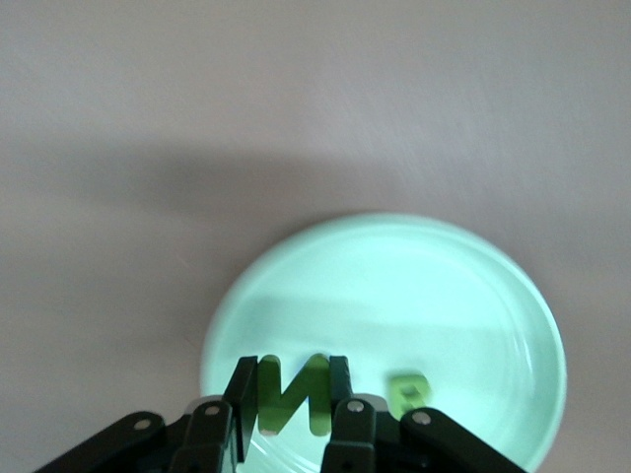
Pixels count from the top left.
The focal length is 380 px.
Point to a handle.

The camera can't see the handle from here.

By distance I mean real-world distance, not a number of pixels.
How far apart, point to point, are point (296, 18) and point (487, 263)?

161mm.

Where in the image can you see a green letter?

(407, 390)

